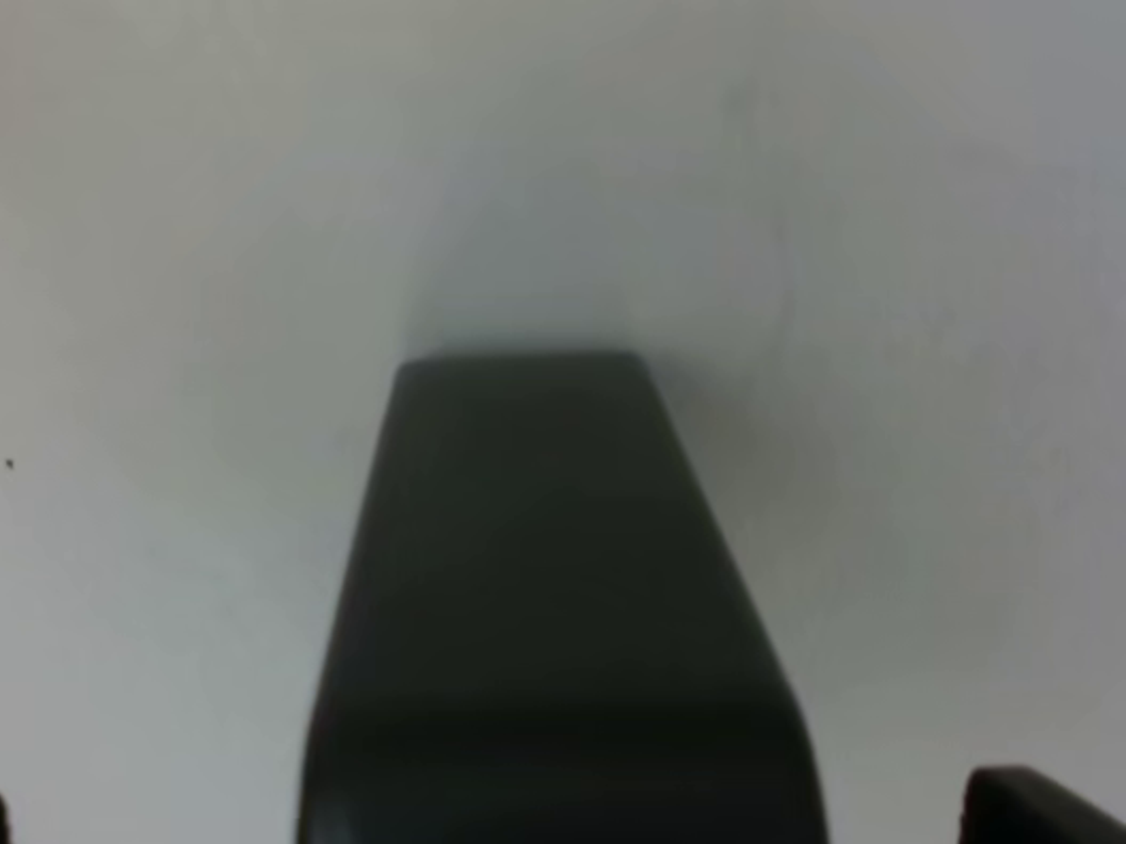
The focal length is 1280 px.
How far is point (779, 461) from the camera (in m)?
0.174
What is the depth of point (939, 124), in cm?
15.7
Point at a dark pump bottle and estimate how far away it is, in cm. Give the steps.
Position in the image: (561, 706)
Opposite edges: (320, 687), (790, 687)
Apparent size = 790 − 320 = 470 px
Real size ≈ 3.2 cm
Depth = focal length × real size / apparent size = 1280 × 3.2 / 470 = 8.7 cm
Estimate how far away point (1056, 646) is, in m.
0.184
